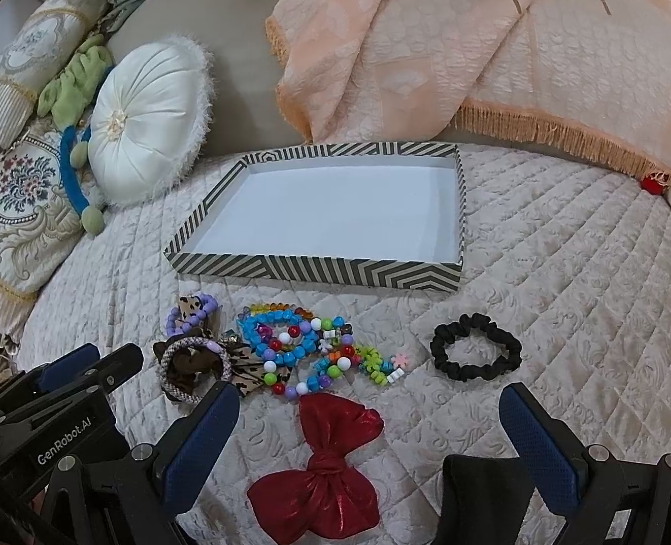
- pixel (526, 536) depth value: 11.4 centimeters
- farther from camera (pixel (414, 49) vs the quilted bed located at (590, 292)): pixel (414, 49)
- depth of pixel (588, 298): 21.9 centimeters
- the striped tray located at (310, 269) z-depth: 28.4 centimeters
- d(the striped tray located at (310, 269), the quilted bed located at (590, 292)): 26.8 centimeters
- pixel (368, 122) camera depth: 47.5 centimeters
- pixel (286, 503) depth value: 15.0 centimeters
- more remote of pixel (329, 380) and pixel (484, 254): pixel (484, 254)
